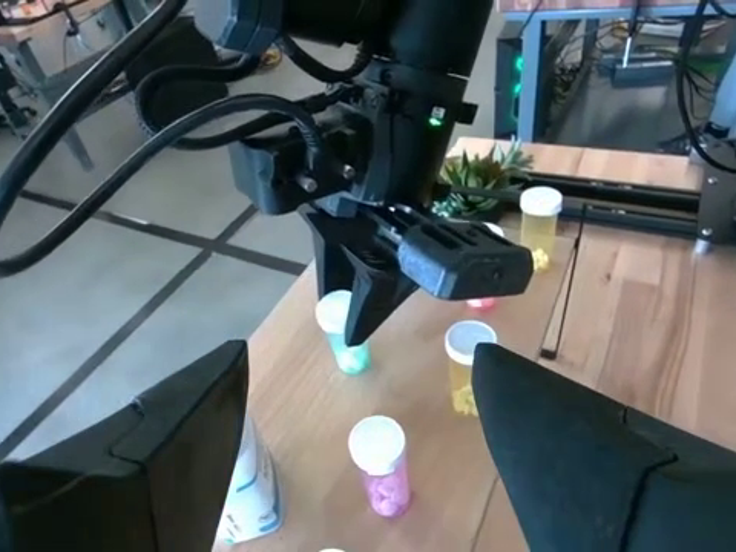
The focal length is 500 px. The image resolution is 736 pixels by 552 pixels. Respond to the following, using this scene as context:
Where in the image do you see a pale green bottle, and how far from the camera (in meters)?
(350,351), 0.321 meters

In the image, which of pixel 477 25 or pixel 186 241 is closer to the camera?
pixel 477 25

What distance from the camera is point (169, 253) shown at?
2.181 metres

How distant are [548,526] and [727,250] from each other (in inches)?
24.56

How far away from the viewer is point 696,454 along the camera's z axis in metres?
0.065

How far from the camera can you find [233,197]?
254.3 cm

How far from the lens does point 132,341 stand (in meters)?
1.800

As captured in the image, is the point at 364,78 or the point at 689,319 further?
the point at 689,319

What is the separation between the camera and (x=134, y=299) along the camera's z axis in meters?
1.970

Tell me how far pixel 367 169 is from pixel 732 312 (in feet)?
1.494

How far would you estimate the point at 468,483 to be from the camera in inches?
10.78

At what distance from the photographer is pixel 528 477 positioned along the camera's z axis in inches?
3.42

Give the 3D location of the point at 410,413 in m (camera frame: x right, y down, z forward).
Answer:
(0.025, 0.085, 0.310)

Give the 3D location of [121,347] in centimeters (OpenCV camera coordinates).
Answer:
(-92.5, 26.7, 178.4)

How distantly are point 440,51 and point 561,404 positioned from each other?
197mm

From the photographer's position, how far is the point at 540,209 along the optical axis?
0.352 metres

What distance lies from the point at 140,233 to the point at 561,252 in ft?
7.684

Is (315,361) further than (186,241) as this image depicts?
No
